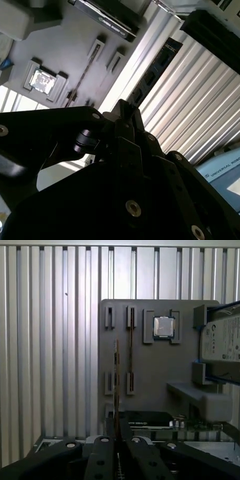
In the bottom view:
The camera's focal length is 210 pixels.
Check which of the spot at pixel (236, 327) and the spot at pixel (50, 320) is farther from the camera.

The spot at pixel (50, 320).

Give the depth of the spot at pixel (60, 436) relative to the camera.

Approx. 361 mm.

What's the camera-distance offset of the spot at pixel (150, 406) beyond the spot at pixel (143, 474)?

Approx. 284 mm.

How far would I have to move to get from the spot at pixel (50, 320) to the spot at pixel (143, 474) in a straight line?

Approx. 317 mm.

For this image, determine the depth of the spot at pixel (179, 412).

Approx. 374 mm.

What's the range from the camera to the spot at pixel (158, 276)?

Approx. 365 mm.

